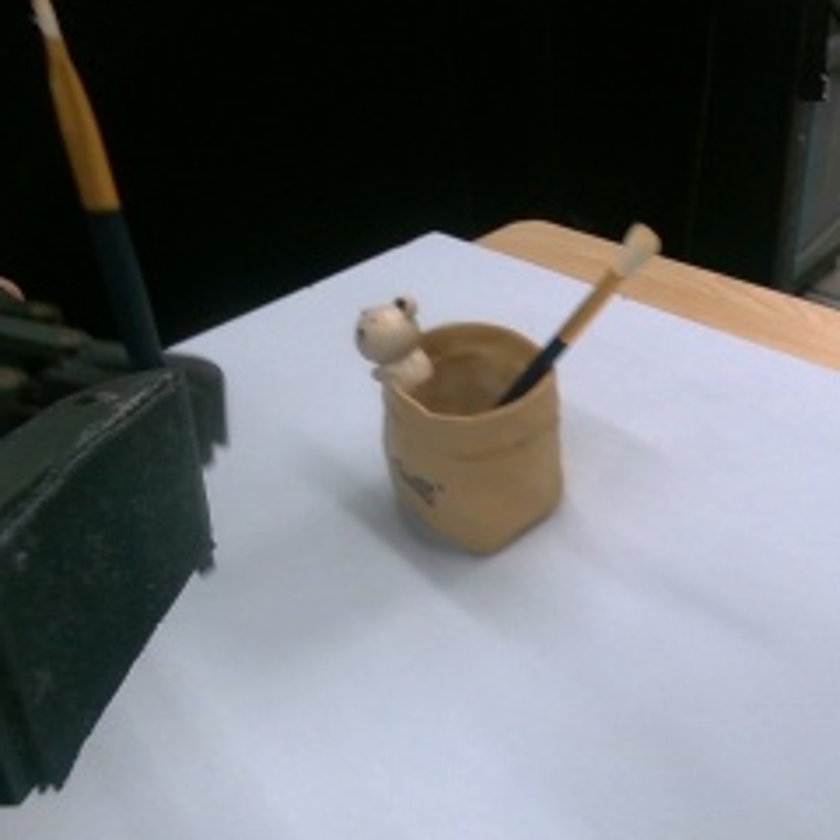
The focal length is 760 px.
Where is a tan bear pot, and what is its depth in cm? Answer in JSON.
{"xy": [470, 449], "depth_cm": 29.9}
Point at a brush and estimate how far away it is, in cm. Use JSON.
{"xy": [638, 246], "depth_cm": 28.0}
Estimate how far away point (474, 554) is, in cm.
33.7
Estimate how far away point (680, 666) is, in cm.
28.3
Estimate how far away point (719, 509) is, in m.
0.349
